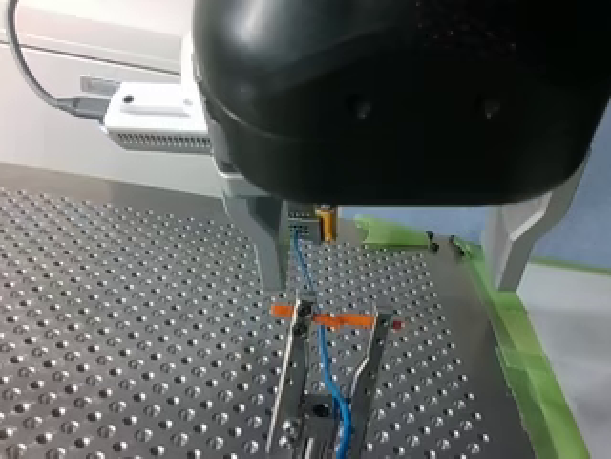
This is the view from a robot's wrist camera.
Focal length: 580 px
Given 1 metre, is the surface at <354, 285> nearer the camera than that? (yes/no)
Yes.
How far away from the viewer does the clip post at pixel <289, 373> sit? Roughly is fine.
0.18 metres.
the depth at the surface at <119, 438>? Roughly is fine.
0.33 metres.
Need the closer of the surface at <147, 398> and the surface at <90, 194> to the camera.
The surface at <147, 398>.
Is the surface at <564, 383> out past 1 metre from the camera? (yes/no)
No.
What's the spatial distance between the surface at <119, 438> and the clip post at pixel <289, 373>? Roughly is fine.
0.19 metres.
